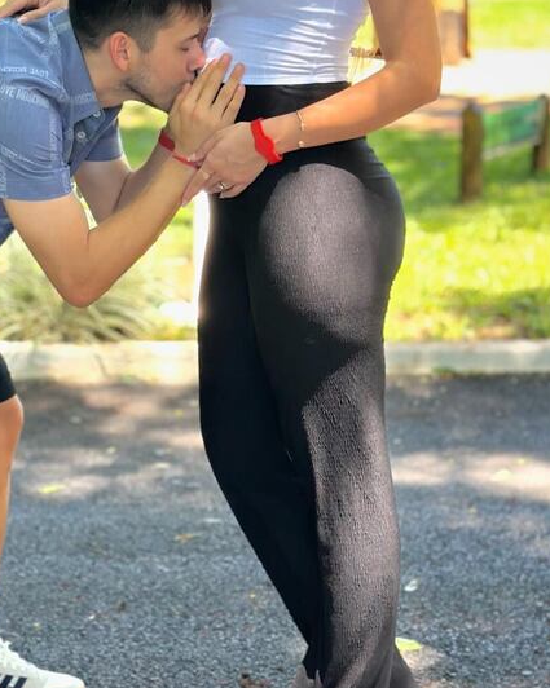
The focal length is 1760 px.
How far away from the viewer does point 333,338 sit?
3.30m

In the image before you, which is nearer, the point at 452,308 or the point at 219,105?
the point at 219,105

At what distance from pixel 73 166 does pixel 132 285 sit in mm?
3818

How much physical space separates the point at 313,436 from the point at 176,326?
3731 mm

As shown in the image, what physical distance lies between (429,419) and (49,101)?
335 centimetres

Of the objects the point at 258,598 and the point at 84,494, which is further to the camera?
the point at 84,494

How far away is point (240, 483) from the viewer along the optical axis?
354 centimetres

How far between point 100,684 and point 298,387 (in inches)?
42.5

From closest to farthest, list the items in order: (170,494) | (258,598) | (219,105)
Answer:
(219,105) < (258,598) < (170,494)

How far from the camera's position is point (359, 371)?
3.35 metres

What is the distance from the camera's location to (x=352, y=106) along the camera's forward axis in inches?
123

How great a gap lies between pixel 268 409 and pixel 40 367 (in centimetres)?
333

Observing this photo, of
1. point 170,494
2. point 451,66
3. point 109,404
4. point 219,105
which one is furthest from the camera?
point 451,66

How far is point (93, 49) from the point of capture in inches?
121

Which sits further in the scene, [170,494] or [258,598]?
[170,494]

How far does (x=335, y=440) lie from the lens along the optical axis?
339cm

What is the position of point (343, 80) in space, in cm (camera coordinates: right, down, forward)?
(13, -49, 325)

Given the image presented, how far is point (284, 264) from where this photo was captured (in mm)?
3263

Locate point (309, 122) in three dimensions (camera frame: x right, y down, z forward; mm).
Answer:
(62, -394, 3106)

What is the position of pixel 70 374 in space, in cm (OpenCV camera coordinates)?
(-78, 12, 671)

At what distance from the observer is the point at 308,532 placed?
3517mm

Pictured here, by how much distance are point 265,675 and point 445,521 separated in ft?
3.91

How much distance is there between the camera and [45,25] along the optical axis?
3134mm
